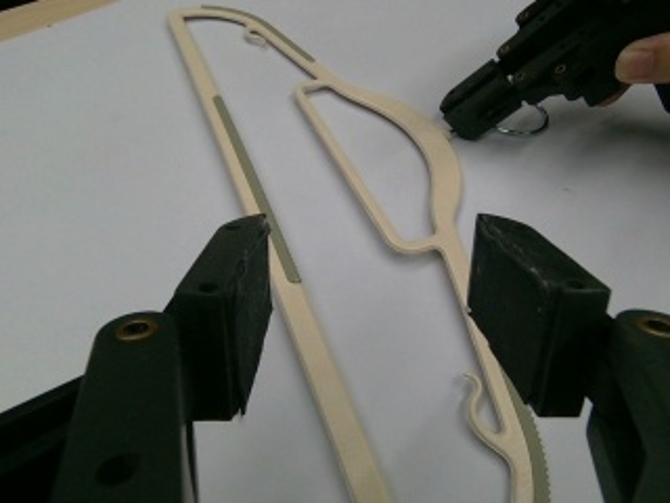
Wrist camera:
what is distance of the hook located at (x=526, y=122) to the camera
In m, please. 0.296
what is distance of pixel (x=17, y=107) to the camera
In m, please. 0.287
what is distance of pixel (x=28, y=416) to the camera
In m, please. 0.069
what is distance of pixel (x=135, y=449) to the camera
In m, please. 0.053
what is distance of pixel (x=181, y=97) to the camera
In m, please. 0.299
